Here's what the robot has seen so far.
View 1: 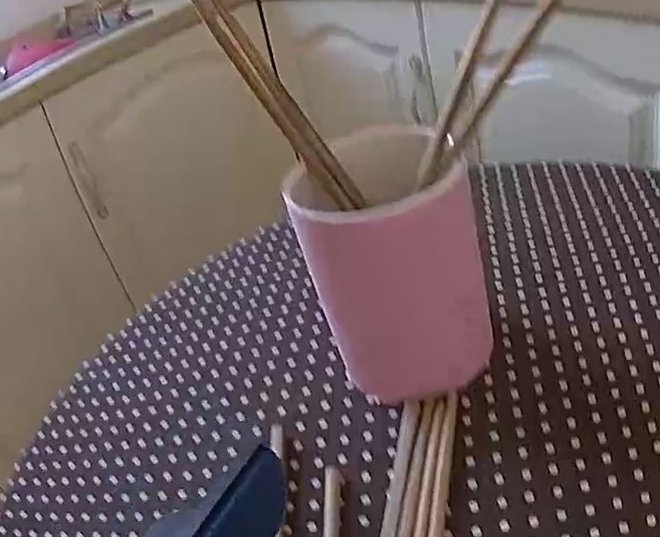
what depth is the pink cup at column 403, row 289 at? approx. 0.261 m
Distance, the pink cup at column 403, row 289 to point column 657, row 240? approx. 0.190 m
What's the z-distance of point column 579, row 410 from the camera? approx. 0.266 m
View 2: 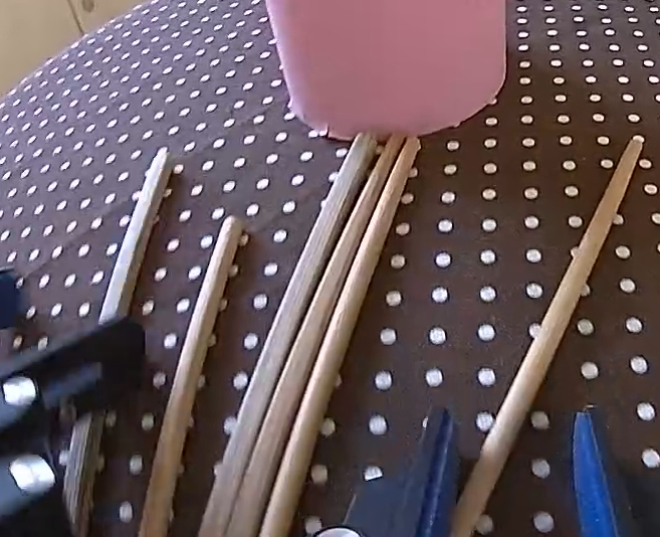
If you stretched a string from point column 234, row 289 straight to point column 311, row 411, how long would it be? approx. 0.049 m
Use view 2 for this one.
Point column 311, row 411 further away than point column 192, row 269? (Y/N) N
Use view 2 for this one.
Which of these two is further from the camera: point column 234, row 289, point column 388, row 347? point column 234, row 289
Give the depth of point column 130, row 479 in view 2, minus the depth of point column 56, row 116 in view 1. -0.771 m
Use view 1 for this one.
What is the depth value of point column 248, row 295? approx. 0.413 m
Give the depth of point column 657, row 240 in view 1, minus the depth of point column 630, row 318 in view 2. 0.206 m
